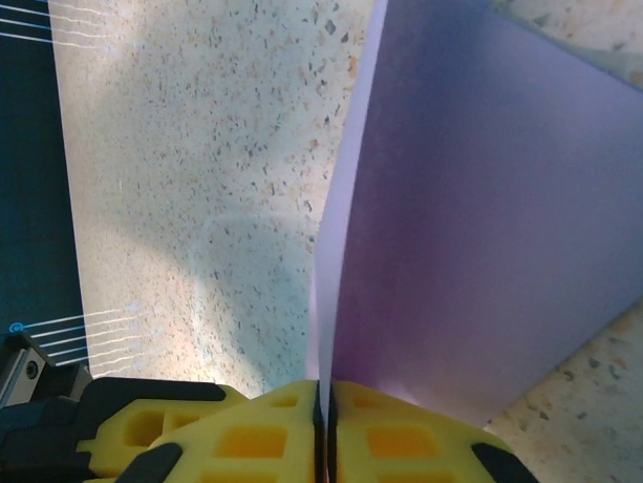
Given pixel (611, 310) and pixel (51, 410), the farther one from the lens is pixel (51, 410).
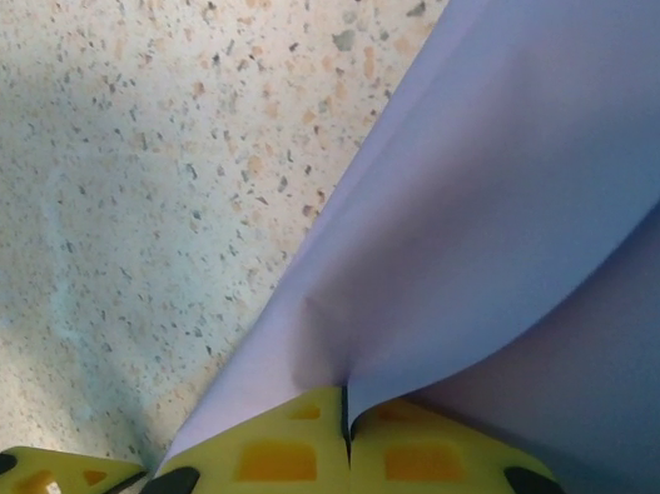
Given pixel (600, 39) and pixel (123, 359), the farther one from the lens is pixel (123, 359).
